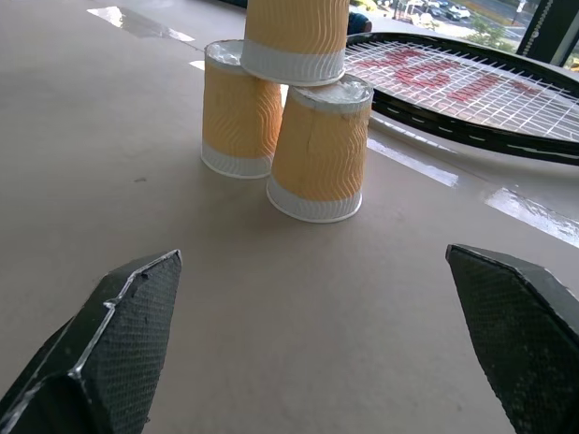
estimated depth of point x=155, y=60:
44.8 centimetres.
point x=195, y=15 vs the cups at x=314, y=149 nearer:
The cups at x=314, y=149.
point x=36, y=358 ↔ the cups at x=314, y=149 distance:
19.4 centimetres.
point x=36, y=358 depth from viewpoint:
6.1 centimetres.
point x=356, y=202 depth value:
26.7 centimetres.
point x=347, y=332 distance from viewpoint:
19.3 centimetres.
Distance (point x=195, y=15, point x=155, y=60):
19.3 centimetres.
